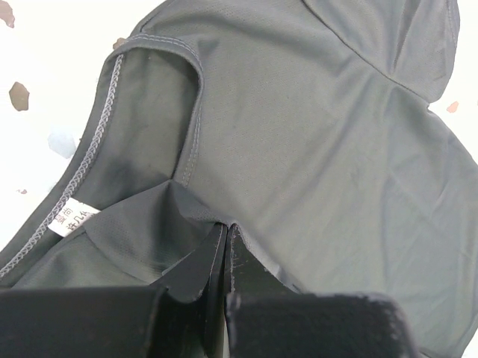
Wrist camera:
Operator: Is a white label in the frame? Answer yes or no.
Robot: yes
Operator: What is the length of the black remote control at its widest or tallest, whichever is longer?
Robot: not in view
